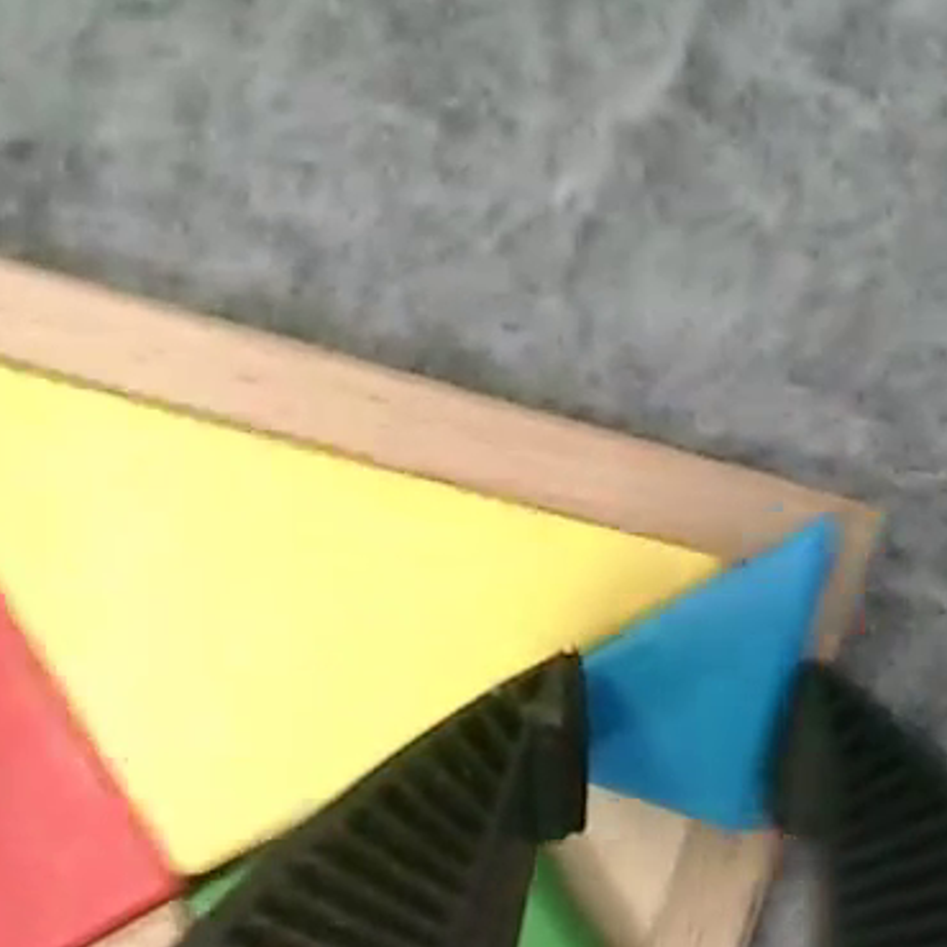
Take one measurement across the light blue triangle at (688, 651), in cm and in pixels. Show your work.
Physical size ≈ 2.0 cm
Endpoints: (618, 635), (798, 677)
Size in the image = √((798 − 618)² + (677 − 635)²) = 185 px
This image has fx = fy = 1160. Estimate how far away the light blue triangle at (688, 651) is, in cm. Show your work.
Depth = focal length × physical size / size in the image = 1160 × 2.0 / 185 = 12.5 cm
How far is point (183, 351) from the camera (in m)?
0.12
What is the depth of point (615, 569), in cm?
12.7
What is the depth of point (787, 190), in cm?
12.7
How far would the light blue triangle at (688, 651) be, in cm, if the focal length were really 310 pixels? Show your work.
Depth = focal length × physical size / size in the image = 310 × 2.0 / 185 = 3.4 cm
